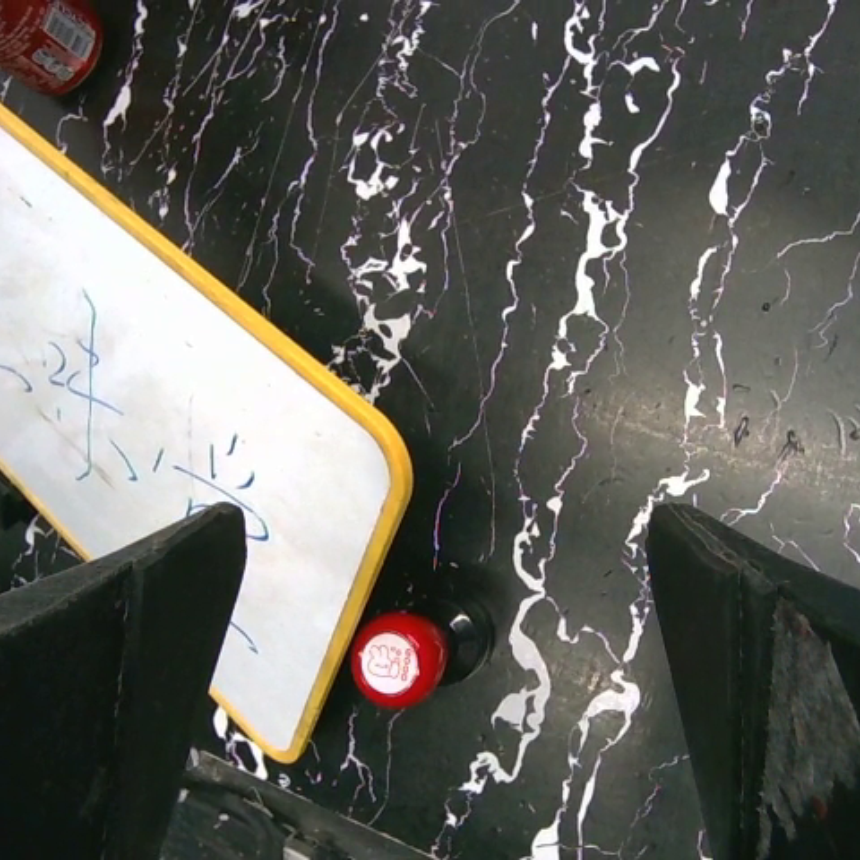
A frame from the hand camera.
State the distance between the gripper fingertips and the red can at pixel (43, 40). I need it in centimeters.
roughly 43.5cm
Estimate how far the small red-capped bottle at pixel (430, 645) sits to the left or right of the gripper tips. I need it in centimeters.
1.2cm to the left
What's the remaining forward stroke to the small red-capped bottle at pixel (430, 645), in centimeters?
roughly 2.9cm
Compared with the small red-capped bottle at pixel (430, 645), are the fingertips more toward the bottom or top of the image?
top
